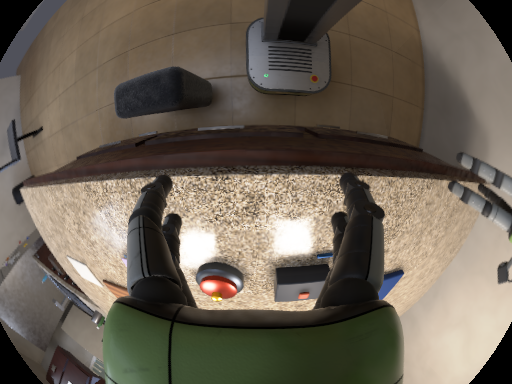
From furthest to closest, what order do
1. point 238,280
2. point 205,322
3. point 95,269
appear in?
point 95,269 → point 238,280 → point 205,322

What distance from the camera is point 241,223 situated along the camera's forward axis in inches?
12.32

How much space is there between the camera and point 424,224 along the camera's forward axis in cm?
32.6

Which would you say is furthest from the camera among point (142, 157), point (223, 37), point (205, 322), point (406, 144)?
point (223, 37)

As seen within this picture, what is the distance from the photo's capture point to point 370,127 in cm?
106.4

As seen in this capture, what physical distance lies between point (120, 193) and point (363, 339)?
1.341 feet

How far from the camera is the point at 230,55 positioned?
34.41 inches

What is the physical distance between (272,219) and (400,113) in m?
1.53

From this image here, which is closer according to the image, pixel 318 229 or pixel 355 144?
pixel 318 229

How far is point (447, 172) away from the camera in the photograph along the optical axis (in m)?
0.29

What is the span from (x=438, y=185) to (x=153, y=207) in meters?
0.56

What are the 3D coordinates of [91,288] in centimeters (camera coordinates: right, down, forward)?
(-103.2, 60.5, 60.4)

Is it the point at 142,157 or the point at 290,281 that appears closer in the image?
the point at 142,157

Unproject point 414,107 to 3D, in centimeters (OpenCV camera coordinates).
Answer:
(139.7, -74.5, 93.1)

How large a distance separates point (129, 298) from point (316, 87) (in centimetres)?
99.7

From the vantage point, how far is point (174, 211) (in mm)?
304

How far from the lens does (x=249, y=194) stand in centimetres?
28.5

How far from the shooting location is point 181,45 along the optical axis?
0.81 m

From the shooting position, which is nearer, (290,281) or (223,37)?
(290,281)

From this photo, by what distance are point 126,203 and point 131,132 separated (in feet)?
3.91

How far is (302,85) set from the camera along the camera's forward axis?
76.0 centimetres

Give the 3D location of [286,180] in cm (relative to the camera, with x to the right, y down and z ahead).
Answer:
(4.9, -1.8, 27.3)

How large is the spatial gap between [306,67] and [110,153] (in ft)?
3.76
